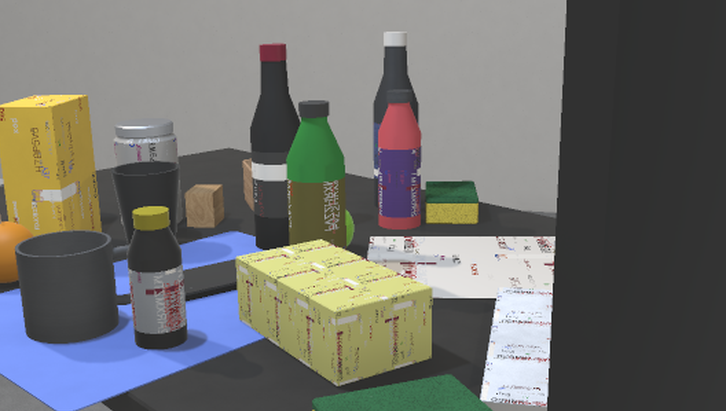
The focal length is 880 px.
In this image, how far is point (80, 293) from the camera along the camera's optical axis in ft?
2.436

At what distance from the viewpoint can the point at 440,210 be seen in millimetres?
1102

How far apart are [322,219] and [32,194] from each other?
1.146ft

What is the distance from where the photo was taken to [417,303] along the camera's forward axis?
691mm

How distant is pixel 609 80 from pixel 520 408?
36.3 centimetres

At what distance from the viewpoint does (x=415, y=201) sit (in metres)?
1.086

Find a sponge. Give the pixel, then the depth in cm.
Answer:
(451, 202), 109.8 cm

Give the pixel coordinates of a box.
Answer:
(334, 309)

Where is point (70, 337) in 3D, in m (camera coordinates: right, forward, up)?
(-0.255, 0.747, -0.115)

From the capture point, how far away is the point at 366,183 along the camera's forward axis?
52.58 inches

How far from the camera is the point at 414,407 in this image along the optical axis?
54.7 cm

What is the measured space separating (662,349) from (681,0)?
135 millimetres

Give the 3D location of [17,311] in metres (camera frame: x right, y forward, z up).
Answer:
(-0.334, 0.824, -0.102)

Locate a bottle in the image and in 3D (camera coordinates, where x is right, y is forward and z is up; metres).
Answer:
(316, 180), at (-0.045, 0.848, 0.024)

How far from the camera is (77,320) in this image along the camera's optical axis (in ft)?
2.448

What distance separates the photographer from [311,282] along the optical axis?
2.332 feet

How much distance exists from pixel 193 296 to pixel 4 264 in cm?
20.7
